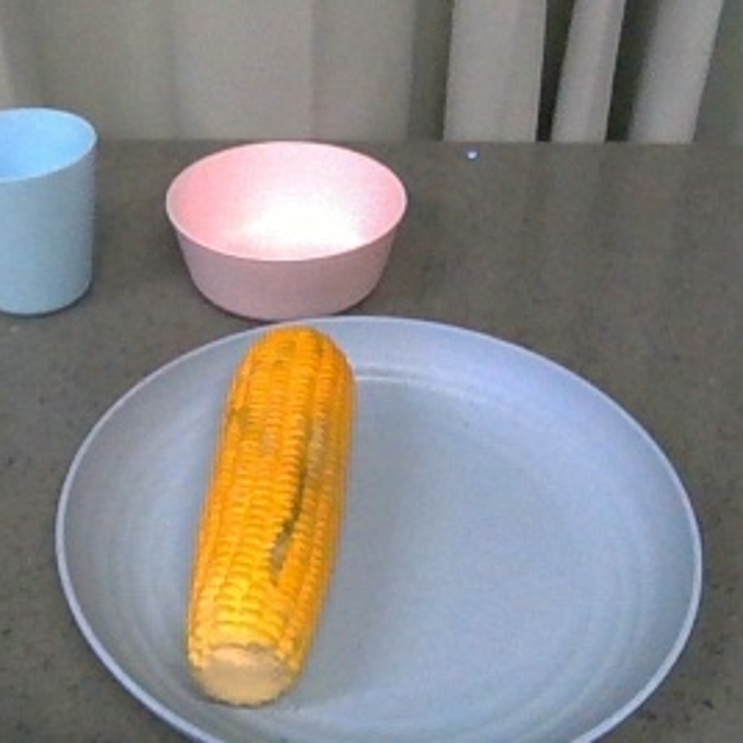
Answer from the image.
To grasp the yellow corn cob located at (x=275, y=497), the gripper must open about 0.047 m.
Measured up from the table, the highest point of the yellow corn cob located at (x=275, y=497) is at 0.054 m.
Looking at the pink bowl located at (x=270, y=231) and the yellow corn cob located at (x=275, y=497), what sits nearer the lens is the yellow corn cob.
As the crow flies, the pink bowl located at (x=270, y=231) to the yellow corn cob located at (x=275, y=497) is 0.261 m.
